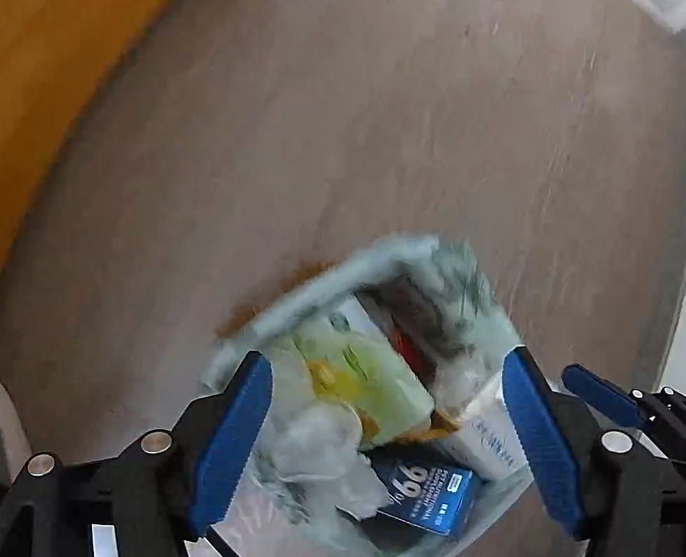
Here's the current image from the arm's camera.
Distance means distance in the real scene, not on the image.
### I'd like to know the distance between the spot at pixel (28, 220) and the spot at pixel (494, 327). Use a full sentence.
In the real scene, the spot at pixel (28, 220) and the spot at pixel (494, 327) are separated by 0.54 metres, point to point.

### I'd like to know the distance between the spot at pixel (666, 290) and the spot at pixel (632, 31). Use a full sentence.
In the real scene, the spot at pixel (666, 290) and the spot at pixel (632, 31) are separated by 0.56 metres, point to point.

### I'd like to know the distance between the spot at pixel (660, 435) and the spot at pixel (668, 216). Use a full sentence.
In the real scene, the spot at pixel (660, 435) and the spot at pixel (668, 216) are separated by 0.66 metres, point to point.

